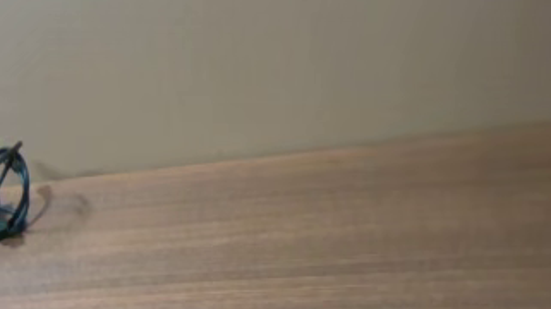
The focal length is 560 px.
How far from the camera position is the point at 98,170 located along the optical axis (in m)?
0.687

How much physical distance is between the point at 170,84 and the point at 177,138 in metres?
0.065

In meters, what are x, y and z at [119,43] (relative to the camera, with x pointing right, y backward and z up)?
(-0.173, -0.613, 0.122)

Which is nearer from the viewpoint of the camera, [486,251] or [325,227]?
[486,251]

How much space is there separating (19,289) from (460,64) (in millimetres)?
479

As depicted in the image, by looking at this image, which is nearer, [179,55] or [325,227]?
[325,227]

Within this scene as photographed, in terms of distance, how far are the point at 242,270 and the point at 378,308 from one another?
0.117 meters

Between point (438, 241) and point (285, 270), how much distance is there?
122mm

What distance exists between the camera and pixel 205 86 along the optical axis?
625 millimetres

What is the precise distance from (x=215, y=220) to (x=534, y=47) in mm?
365

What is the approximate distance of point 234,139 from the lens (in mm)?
650

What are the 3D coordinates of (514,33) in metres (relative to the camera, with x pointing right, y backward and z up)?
(0.239, -0.566, 0.121)

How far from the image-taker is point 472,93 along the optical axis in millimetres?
598

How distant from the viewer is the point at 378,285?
1.316ft

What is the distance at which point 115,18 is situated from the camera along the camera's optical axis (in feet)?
1.970

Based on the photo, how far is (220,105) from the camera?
2.076 ft

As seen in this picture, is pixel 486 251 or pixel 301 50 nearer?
pixel 486 251

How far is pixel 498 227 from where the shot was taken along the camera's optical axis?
1.451 feet

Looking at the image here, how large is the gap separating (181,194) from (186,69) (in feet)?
0.459

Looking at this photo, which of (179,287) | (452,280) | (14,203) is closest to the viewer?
(452,280)

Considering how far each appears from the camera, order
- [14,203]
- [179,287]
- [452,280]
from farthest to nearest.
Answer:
[14,203]
[179,287]
[452,280]

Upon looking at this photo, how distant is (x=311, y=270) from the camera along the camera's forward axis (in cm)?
43.0

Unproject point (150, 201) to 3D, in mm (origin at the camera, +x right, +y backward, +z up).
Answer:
(-134, -589, -50)
